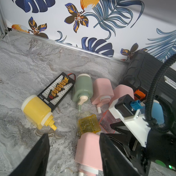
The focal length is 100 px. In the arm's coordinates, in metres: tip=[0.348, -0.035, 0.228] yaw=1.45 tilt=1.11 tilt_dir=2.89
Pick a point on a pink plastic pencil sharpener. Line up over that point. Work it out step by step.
Pink plastic pencil sharpener: at (88, 150)
Where the gripper would land: (54, 152)
Error right in the picture ≈ 0.067 m
Error up in the picture ≈ -0.001 m
Picture right, in the arm's axes = (cos(yaw), sin(yaw)) = (cos(1.45), sin(1.45)) = (0.121, 0.993)
Picture up, in the arm's axes = (-sin(yaw), cos(yaw)) = (-0.993, 0.121)
Move = error right × picture right + error up × picture up = 0.067 × (0.121, 0.993) + (-0.001) × (-0.993, 0.121) = (0.009, 0.066) m
Goal = tip + move = (0.348, -0.035) + (0.009, 0.066) = (0.357, 0.031) m
Length of the move = √(0.009² + 0.066²) = 0.067 m
Lined up before moving (within 0.02 m)? 0.067 ≥ 0.02, so no
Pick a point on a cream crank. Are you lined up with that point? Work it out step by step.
Cream crank: at (83, 98)
Where the gripper would land: (54, 152)
Error right in the picture ≈ 0.066 m
Error up in the picture ≈ 0.125 m
Picture right, in the arm's axes = (cos(yaw), sin(yaw)) = (cos(1.45), sin(1.45)) = (0.121, 0.993)
Picture up, in the arm's axes = (-sin(yaw), cos(yaw)) = (-0.993, 0.121)
Move = error right × picture right + error up × picture up = 0.066 × (0.121, 0.993) + 0.125 × (-0.993, 0.121) = (-0.116, 0.081) m
Goal = tip + move = (0.348, -0.035) + (-0.116, 0.081) = (0.232, 0.046) m
Length of the move = √((-0.116)² + 0.081²) = 0.141 m
Lined up (within 0.02 m)? 0.141 ≥ 0.02, so no
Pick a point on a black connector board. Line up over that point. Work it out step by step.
Black connector board: at (57, 89)
Where the gripper would land: (54, 152)
Error right in the picture ≈ -0.011 m (measured in the arm's xy plane; from this camera angle, the point appears right of the landing spot)
Error up in the picture ≈ 0.165 m
Picture right, in the arm's axes = (cos(yaw), sin(yaw)) = (cos(1.45), sin(1.45)) = (0.121, 0.993)
Picture up, in the arm's axes = (-sin(yaw), cos(yaw)) = (-0.993, 0.121)
Move = error right × picture right + error up × picture up = -0.011 × (0.121, 0.993) + 0.165 × (-0.993, 0.121) = (-0.165, 0.009) m
Goal = tip + move = (0.348, -0.035) + (-0.165, 0.009) = (0.183, -0.026) m
Length of the move = √((-0.165)² + 0.009²) = 0.165 m
Lined up before moving (within 0.02 m)? 0.165 ≥ 0.02, so no
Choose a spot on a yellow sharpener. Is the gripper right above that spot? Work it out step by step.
Yellow sharpener: at (38, 113)
Where the gripper would land: (54, 152)
Error right in the picture ≈ -0.053 m
Error up in the picture ≈ 0.066 m
Picture right, in the arm's axes = (cos(yaw), sin(yaw)) = (cos(1.45), sin(1.45)) = (0.121, 0.993)
Picture up, in the arm's axes = (-sin(yaw), cos(yaw)) = (-0.993, 0.121)
Move = error right × picture right + error up × picture up = -0.053 × (0.121, 0.993) + 0.066 × (-0.993, 0.121) = (-0.072, -0.045) m
Goal = tip + move = (0.348, -0.035) + (-0.072, -0.045) = (0.276, -0.080) m
Length of the move = √((-0.072)² + (-0.045)²) = 0.085 m
Lined up (within 0.02 m)? 0.085 ≥ 0.02, so no
